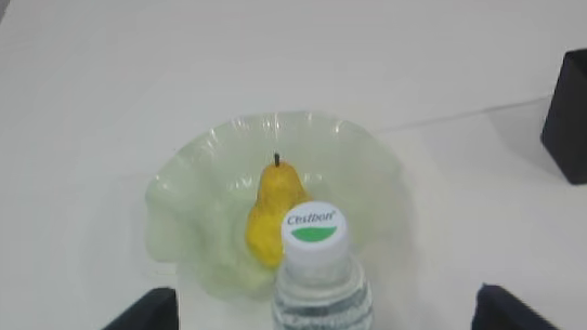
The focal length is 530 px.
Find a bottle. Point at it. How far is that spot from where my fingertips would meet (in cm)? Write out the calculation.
Where the fingertips would meet: at (325, 325), depth ≈ 12.0 cm
Bottle: at (322, 321), depth ≈ 27.9 cm
Ahead = object depth − fingertip depth = 27.9 − 12.0 = 15.9 cm
Right of the fingertips ≈ 0.1 cm
Down from the fingertips ≈ 4.0 cm
Total distance = √(ahead² + right² + down²) = √(15.9² + 0.1² + 4.0²) = 16.4 cm
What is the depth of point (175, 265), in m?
0.468
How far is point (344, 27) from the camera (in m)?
0.738
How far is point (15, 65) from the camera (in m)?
0.736
